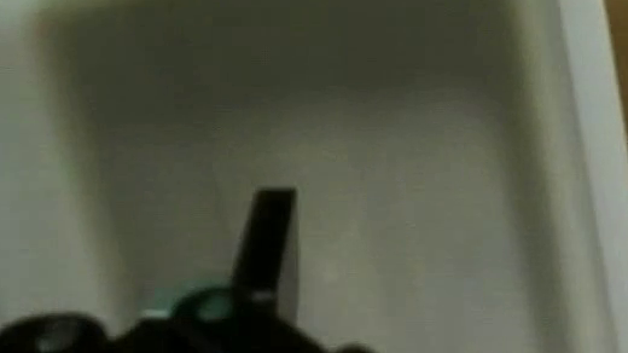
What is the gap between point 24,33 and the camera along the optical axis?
0.40 m

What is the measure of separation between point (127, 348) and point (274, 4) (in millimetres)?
283

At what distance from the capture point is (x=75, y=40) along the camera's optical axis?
0.41 metres

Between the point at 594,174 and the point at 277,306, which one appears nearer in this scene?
the point at 277,306

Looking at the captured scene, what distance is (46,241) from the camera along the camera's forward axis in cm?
41.0

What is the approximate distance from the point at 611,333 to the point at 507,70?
0.12 m

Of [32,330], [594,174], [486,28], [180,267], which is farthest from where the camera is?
[180,267]

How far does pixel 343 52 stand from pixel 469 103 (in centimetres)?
6.0

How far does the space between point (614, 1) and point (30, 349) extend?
310 millimetres

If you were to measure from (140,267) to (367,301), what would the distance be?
0.363 ft

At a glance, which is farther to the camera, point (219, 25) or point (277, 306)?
point (219, 25)

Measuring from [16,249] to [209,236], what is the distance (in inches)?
3.44

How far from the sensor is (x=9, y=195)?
1.276 feet

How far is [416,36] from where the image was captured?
377 mm

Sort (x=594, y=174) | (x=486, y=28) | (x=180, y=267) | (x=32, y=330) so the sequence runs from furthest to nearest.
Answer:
(x=180, y=267)
(x=486, y=28)
(x=594, y=174)
(x=32, y=330)

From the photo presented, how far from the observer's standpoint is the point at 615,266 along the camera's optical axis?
29.8 cm

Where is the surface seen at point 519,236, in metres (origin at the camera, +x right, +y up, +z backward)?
(0.094, -0.027, -0.400)

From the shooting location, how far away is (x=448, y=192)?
40.1 cm

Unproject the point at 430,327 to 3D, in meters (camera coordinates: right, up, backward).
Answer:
(0.056, -0.071, -0.424)

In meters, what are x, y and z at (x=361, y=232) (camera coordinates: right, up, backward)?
(0.023, -0.026, -0.417)

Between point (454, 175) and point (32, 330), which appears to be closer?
point (32, 330)

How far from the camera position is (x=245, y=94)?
0.41 metres

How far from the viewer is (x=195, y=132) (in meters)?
0.42
